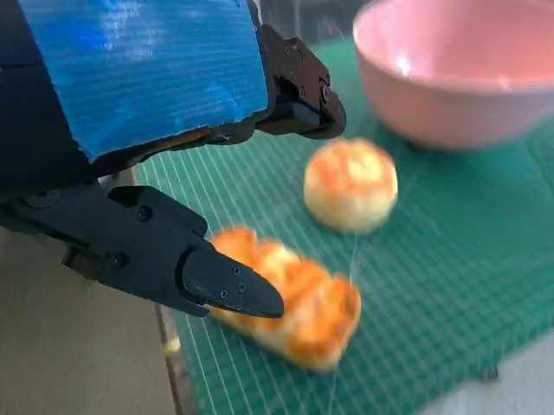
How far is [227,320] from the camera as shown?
21.7 cm

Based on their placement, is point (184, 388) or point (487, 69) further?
point (487, 69)

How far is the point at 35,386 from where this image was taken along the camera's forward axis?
22.1 cm

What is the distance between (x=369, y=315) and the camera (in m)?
0.230

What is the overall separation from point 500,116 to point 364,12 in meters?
0.157

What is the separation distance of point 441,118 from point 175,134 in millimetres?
253

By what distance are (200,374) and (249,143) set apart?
22.5 cm

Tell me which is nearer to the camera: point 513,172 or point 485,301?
point 485,301

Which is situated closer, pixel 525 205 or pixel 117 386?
pixel 117 386

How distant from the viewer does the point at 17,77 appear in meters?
0.047

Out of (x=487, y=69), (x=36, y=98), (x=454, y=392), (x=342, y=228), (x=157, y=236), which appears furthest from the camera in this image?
(x=487, y=69)

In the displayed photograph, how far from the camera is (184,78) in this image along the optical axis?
6.1cm

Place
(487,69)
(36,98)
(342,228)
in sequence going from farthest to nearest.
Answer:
(487,69), (342,228), (36,98)

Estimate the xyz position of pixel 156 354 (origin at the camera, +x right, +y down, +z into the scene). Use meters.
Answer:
(-0.080, 0.097, 0.227)

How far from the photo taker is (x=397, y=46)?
0.358m

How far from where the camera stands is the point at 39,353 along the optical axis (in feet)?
0.779

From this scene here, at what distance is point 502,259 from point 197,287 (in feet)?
0.804

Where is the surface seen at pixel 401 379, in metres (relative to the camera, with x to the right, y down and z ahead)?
(0.075, 0.102, 0.202)

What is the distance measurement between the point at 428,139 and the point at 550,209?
11.2 centimetres

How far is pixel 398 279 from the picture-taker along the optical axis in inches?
9.65

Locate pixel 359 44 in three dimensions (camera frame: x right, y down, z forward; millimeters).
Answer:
(70, -139, 283)

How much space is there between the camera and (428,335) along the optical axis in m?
0.218

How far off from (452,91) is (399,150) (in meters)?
0.102
